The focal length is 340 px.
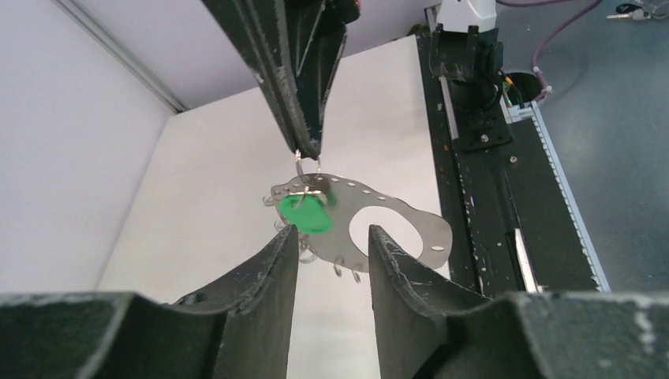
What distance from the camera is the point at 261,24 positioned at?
144 mm

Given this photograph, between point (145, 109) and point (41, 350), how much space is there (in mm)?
1025

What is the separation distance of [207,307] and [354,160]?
55.0cm

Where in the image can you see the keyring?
(430, 237)

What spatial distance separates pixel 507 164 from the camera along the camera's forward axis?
0.479 metres

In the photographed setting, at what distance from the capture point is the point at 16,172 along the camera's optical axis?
615 millimetres

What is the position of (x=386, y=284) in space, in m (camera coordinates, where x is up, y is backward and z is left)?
(-0.025, -0.092, -0.014)

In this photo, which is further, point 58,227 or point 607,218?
point 58,227

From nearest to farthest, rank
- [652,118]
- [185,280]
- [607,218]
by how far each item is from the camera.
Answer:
[607,218] → [652,118] → [185,280]

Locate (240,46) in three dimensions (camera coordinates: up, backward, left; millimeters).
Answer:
(64, -151, 43)

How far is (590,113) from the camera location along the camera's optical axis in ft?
1.547

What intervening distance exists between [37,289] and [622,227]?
0.914m

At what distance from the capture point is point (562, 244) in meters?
0.399

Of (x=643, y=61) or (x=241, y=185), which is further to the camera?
(x=241, y=185)

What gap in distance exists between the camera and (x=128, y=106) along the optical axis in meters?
0.857

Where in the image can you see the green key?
[306,213]

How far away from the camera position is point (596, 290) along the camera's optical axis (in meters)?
0.364

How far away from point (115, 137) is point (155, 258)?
33.9cm

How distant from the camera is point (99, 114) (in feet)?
2.558
